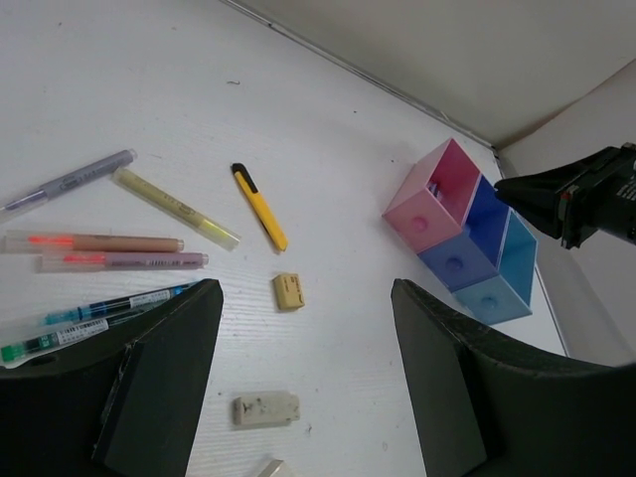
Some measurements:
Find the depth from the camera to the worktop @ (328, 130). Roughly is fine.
In camera coordinates, the worktop @ (328, 130) has a depth of 53 centimeters.
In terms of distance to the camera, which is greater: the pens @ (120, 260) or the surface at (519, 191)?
Seen from the camera, of the pens @ (120, 260) and the surface at (519, 191) the further one is the surface at (519, 191).
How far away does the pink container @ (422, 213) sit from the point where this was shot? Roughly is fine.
The distance from the camera to the pink container @ (422, 213) is 49 centimeters.
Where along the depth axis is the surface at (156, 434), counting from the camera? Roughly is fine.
Looking through the camera, the surface at (156, 434) is about 9 centimeters away.
